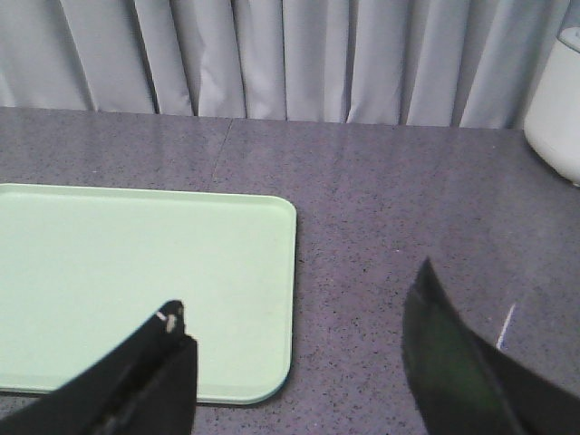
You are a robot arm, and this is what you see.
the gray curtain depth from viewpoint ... 26.5 inches
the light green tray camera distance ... 17.2 inches
